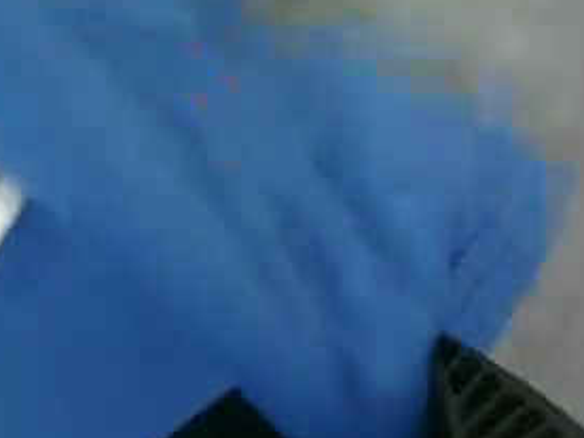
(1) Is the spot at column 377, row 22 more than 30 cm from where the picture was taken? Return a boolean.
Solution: false
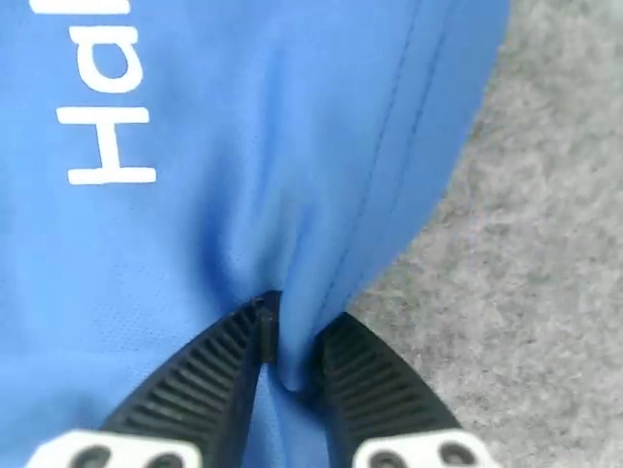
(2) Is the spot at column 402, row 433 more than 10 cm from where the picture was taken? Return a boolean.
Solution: false
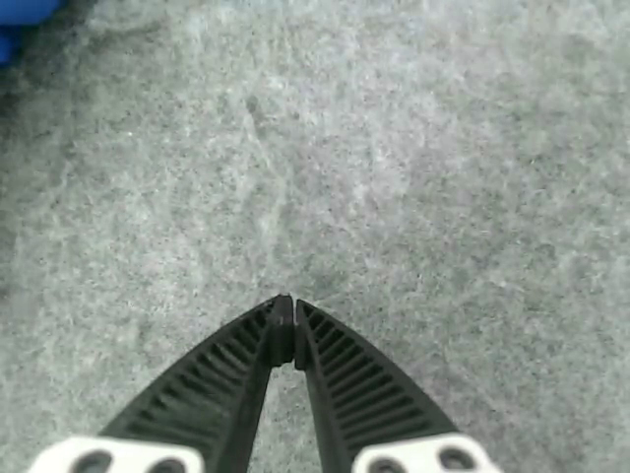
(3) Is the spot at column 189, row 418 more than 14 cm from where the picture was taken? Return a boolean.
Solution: false
